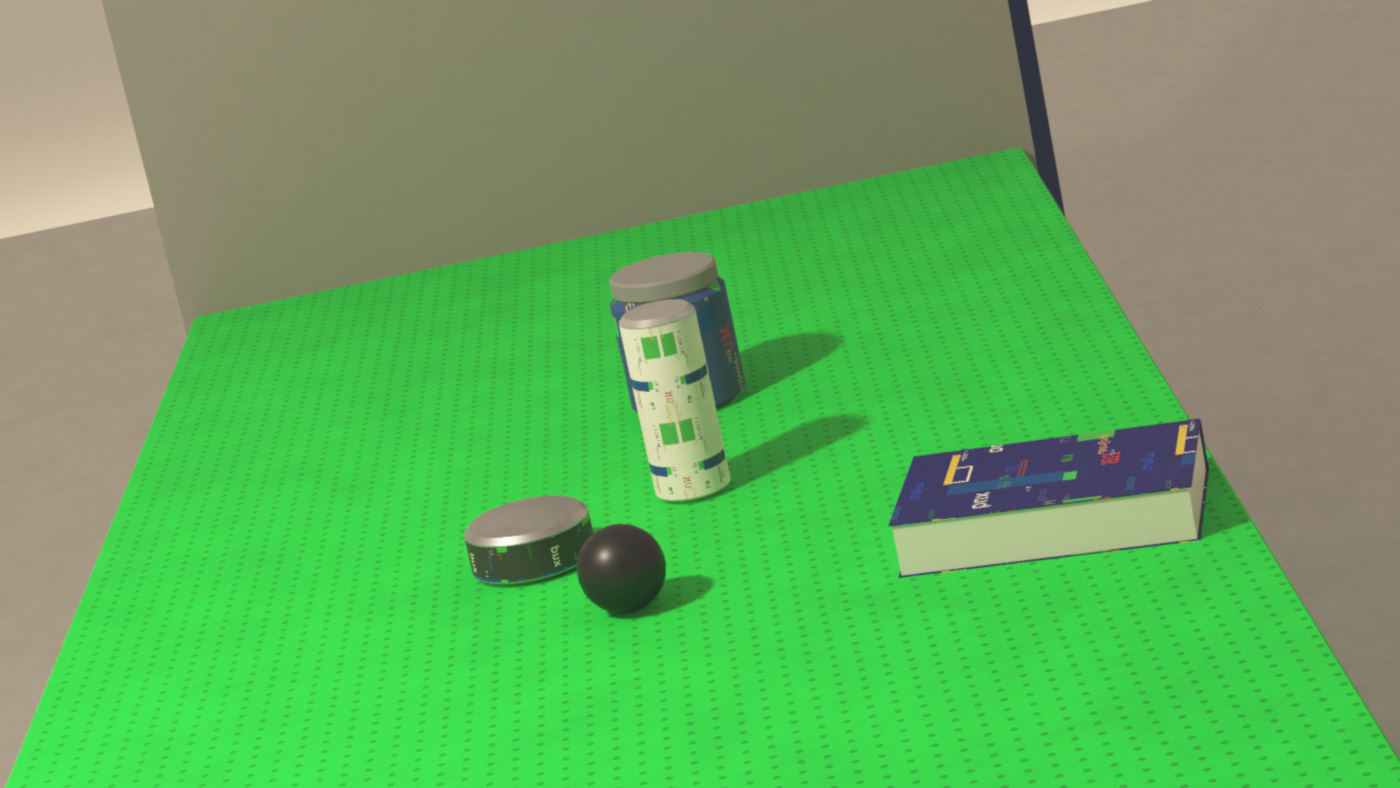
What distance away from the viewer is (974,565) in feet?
6.92

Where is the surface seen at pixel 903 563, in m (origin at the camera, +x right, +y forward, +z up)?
(0.127, 2.117, -0.105)

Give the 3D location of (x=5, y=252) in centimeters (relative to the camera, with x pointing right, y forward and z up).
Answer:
(-136.2, 668.0, 27.8)

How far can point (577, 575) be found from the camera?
2.15m

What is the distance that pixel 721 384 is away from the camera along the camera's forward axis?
2534 millimetres

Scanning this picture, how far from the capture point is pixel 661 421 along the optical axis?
2.32 metres

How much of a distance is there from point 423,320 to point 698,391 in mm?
698

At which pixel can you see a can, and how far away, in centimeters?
(675, 401), 231.8 centimeters

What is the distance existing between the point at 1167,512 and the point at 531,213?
1.18 metres

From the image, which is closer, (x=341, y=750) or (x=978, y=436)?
(x=341, y=750)

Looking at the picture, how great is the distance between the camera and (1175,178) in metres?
5.40

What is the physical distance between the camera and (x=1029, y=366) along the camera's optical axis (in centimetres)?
248.7

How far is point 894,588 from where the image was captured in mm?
2104

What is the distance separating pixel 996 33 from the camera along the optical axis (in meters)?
3.11

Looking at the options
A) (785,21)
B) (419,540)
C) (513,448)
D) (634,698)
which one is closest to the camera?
(634,698)

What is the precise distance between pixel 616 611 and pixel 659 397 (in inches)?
8.67

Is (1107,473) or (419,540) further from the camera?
(419,540)

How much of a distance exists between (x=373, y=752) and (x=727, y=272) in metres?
0.98
